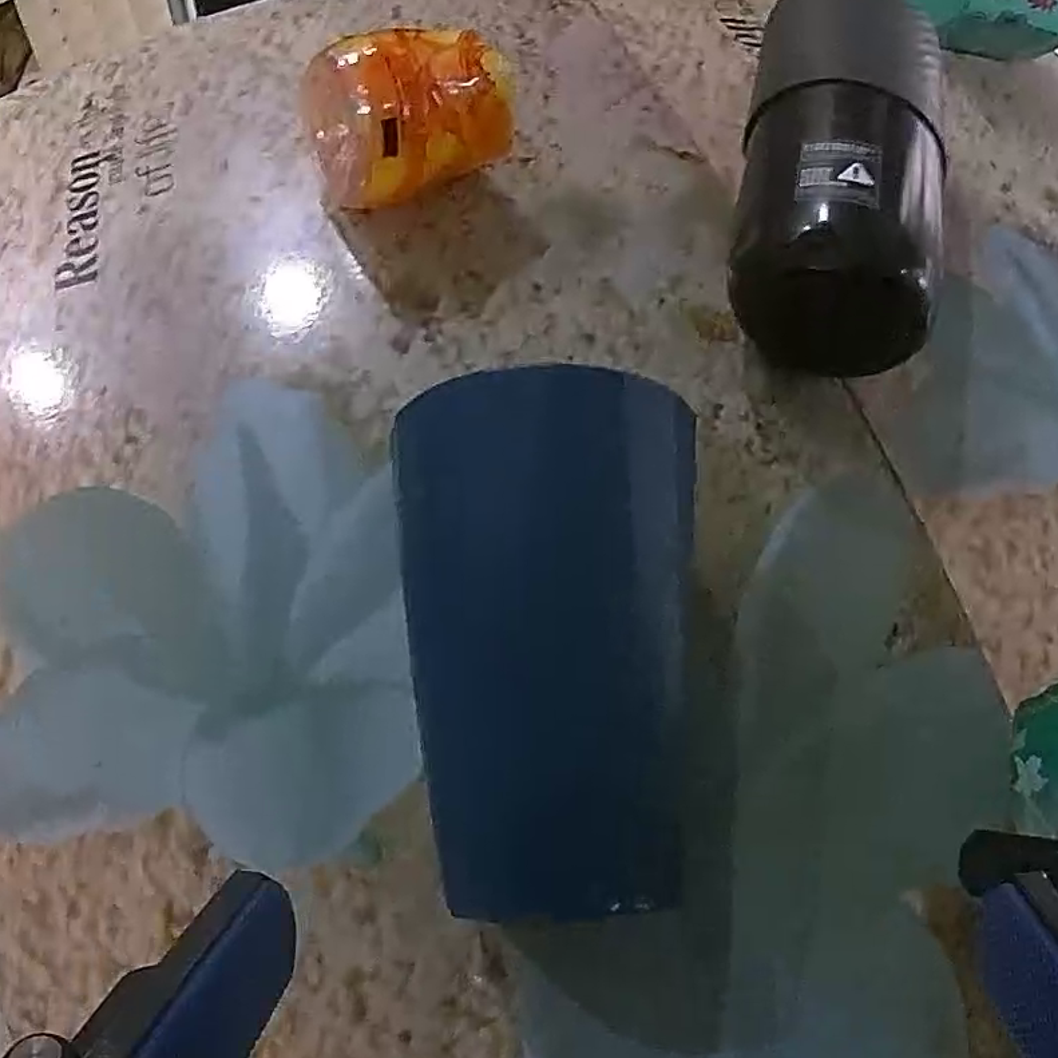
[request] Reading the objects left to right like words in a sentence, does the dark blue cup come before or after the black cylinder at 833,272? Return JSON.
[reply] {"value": "before"}
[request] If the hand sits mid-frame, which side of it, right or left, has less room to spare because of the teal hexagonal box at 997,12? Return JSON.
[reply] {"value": "right"}
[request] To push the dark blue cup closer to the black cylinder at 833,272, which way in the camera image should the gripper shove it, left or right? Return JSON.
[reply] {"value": "right"}
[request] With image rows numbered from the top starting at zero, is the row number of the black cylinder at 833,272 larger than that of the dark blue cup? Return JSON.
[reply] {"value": "no"}
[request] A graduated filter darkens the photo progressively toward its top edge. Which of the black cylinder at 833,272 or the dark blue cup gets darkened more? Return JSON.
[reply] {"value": "the black cylinder"}
